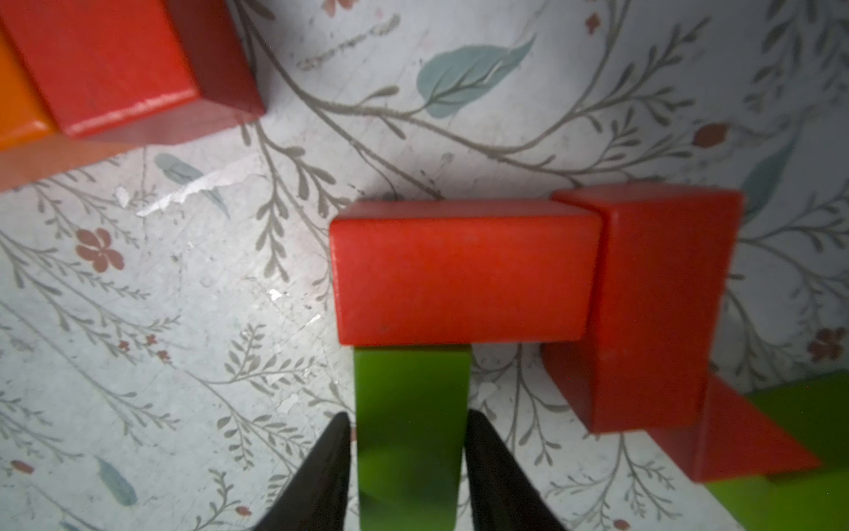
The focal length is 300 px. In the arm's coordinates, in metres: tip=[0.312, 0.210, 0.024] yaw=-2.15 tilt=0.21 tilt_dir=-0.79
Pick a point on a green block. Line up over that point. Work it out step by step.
Green block: pixel (411, 384)
Spot straight below the gripper: (413, 430)
Gap right in the picture: about -0.002 m
Gap up in the picture: about 0.027 m
Picture right, in the arm's axes = (cos(yaw), sin(yaw)) = (cos(-2.15), sin(-2.15)) = (-0.547, -0.837)
Picture up, in the arm's axes = (-sin(yaw), cos(yaw)) = (0.837, -0.547)
Move = gap right * picture right + gap up * picture up = -0.002 * (-0.547, -0.837) + 0.027 * (0.837, -0.547) = (0.024, -0.013) m
Target = tip + move = (0.312, 0.210) + (0.024, -0.013) = (0.336, 0.197) m
Length of the move = sqrt(0.024^2 + (-0.013)^2) = 0.027 m
Lined up before moving (within 0.02 m)? 0.027 >= 0.02, so no
